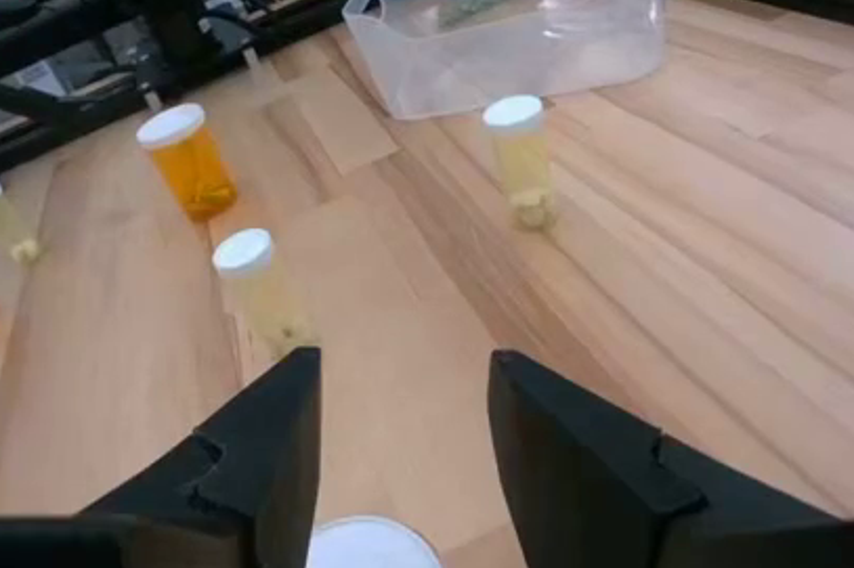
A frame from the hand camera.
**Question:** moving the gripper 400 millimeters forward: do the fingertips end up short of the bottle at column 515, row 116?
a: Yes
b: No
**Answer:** b: No

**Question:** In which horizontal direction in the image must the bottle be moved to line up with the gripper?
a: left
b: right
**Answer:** a: left

